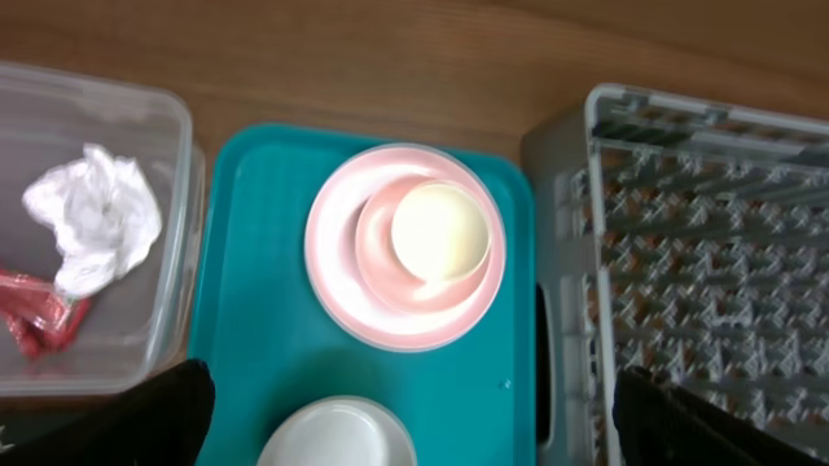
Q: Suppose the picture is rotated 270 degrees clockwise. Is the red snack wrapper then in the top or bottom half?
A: Bottom
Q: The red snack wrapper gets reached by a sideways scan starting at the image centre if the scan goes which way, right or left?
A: Left
